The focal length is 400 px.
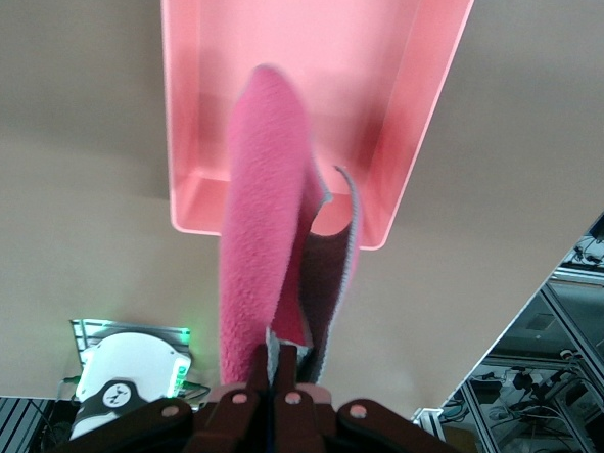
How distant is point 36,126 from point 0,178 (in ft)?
0.323

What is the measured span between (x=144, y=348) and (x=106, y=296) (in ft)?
0.374

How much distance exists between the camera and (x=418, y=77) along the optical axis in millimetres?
390

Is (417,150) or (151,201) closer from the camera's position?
(417,150)

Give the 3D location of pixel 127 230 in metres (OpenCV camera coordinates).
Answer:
(-0.247, 0.006, 0.559)

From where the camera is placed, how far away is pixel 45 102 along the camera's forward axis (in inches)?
17.48

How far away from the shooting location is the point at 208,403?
12.2 centimetres

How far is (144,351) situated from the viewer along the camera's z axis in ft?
2.211

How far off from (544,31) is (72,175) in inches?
22.80

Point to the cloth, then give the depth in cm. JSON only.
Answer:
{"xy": [267, 232], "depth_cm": 17.8}

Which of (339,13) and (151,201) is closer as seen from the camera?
(339,13)

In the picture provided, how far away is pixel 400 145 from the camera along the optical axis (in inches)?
16.55

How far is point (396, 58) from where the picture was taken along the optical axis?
431 mm

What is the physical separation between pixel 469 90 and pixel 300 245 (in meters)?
0.358

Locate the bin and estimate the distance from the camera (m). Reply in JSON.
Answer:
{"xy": [200, 79], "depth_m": 0.435}

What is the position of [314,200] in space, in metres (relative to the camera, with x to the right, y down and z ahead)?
(0.007, -0.014, 0.210)

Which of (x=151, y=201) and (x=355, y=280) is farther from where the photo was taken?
(x=355, y=280)

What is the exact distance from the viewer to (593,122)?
1.598ft

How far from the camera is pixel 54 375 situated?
2.506ft
